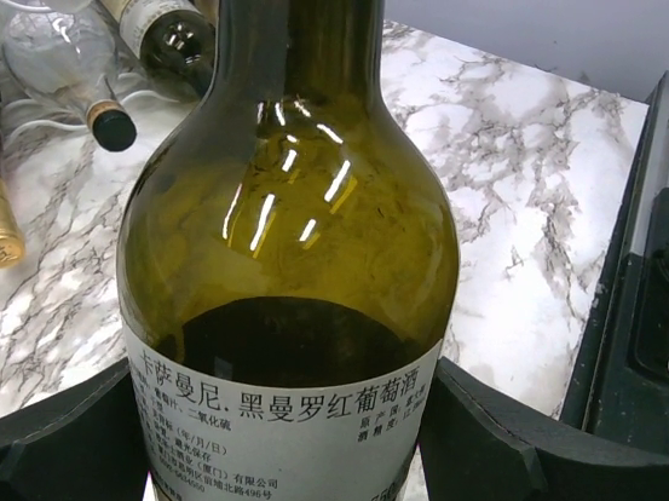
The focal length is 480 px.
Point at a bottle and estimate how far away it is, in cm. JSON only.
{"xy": [287, 251], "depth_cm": 8.1}
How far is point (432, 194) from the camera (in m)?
0.095
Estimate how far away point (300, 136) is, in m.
0.085
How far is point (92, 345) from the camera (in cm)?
29.9
